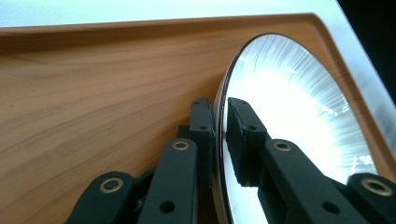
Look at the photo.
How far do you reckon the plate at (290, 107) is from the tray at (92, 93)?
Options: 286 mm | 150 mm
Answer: 150 mm
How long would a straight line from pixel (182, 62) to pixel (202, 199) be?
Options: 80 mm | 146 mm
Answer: 80 mm
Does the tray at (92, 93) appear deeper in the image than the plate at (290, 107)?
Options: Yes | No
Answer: No
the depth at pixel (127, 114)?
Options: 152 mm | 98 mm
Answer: 98 mm
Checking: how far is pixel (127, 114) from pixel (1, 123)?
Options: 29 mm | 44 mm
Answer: 44 mm
